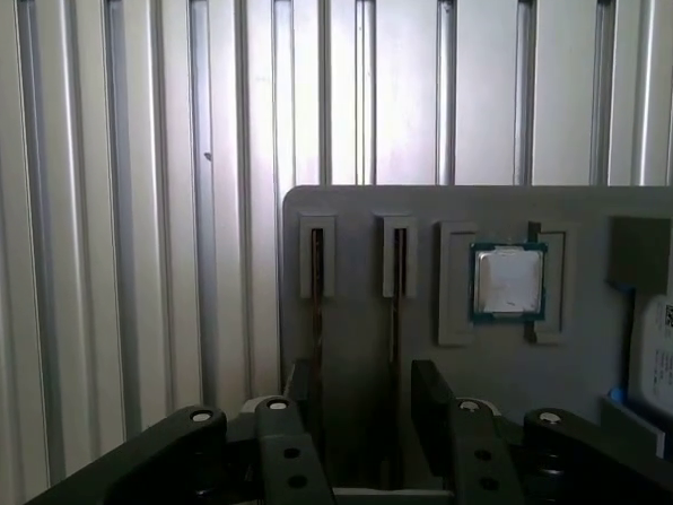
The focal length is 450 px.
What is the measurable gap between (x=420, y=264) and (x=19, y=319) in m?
0.199

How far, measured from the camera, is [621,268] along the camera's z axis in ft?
0.691

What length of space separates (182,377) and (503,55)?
225 millimetres

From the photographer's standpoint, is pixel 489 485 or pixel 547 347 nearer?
pixel 489 485

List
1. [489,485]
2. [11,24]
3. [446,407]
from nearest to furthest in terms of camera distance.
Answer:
[489,485] → [446,407] → [11,24]

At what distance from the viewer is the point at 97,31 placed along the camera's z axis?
0.679ft

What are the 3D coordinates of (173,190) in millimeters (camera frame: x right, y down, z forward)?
(-79, -30, 216)

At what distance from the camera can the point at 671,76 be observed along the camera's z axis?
0.221 metres

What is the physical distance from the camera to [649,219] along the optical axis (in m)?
0.193

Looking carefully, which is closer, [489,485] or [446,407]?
[489,485]

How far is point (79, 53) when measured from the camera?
207mm

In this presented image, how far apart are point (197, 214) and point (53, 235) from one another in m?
0.071

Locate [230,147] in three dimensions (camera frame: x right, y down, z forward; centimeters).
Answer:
(-5.1, -5.1, 21.5)

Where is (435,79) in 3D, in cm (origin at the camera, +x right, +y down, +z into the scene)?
(4.8, -8.4, 21.6)

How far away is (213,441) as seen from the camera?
0.333 ft

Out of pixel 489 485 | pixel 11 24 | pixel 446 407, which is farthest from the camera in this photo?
pixel 11 24

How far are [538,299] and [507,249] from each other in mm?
29

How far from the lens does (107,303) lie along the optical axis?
0.718ft

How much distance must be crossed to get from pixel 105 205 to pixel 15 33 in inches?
3.51

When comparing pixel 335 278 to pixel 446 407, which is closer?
pixel 446 407

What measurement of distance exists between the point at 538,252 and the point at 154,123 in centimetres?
19.1

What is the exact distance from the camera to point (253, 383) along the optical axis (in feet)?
0.740

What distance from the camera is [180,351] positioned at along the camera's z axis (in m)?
0.223
